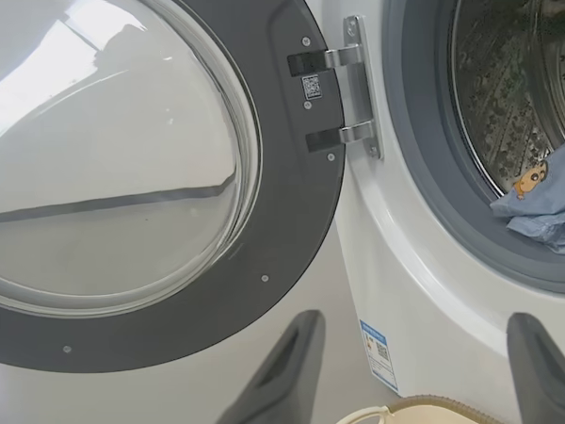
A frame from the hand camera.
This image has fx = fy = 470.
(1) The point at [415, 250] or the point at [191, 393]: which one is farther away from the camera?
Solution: point at [191, 393]
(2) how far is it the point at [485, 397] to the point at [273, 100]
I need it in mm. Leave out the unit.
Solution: 382
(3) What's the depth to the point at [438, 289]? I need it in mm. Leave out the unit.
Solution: 492
